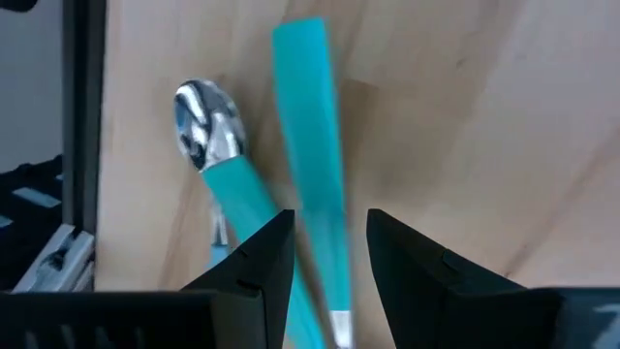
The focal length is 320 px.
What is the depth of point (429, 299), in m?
0.066
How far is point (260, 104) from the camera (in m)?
0.118
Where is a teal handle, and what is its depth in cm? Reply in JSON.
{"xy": [302, 66], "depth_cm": 10.0}
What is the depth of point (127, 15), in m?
0.119
